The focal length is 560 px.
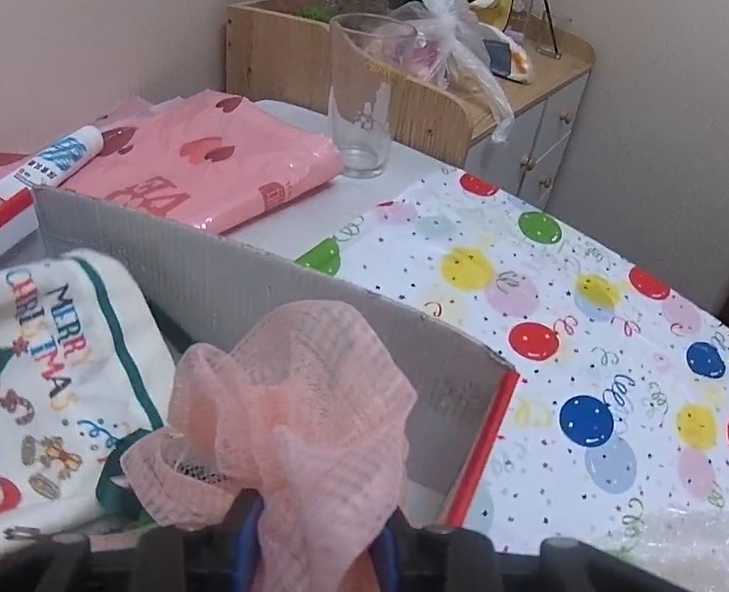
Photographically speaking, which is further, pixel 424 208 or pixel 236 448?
pixel 424 208

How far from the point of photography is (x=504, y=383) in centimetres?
22.2

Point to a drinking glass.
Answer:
(366, 91)

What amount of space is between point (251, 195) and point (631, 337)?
0.325 metres

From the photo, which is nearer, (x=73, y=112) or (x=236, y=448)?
(x=236, y=448)

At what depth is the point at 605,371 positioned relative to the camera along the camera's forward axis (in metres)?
0.388

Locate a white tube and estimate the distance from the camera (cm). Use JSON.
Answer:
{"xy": [60, 155], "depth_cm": 47.0}

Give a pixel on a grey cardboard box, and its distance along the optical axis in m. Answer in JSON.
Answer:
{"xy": [256, 288], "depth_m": 0.268}

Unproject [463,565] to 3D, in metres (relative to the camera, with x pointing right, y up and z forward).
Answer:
(0.016, -0.041, 0.080)

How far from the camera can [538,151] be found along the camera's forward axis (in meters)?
0.873

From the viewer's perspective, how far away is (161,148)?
1.708 ft

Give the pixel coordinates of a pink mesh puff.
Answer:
(301,401)

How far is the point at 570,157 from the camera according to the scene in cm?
111.9

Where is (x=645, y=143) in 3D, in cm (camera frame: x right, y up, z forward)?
(56.3, 32.0, 100.4)

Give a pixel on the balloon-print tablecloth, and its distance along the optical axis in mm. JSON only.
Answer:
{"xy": [634, 348], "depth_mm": 411}

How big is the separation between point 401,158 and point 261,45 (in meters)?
0.245

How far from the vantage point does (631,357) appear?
0.402 meters

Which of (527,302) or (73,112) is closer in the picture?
(527,302)

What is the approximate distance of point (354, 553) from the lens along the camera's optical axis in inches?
4.10

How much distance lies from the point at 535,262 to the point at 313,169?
0.205 meters

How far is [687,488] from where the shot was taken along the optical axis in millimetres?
319

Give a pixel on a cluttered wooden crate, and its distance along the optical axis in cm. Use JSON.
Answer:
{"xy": [271, 46], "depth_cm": 63.6}

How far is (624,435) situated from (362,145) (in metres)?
0.342
